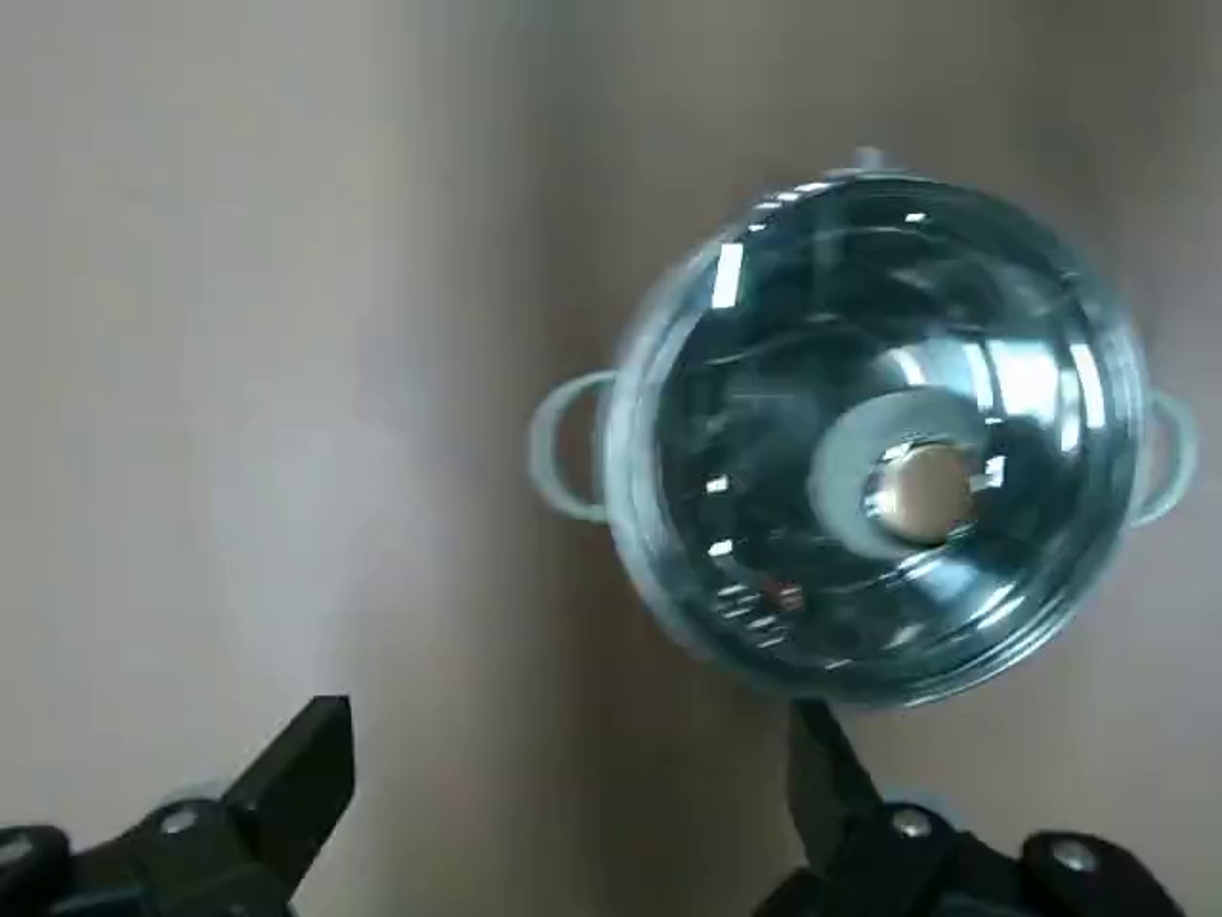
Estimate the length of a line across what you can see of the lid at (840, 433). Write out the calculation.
Physical size ≈ 24.8 cm
Opposite edges: (615, 383), (1131, 498)
Size in pixels = sqrt((1131 - 615)^2 + (498 - 383)^2) = 529 px
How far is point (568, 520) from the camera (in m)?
0.474
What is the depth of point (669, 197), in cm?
44.0
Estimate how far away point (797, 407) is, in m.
0.363
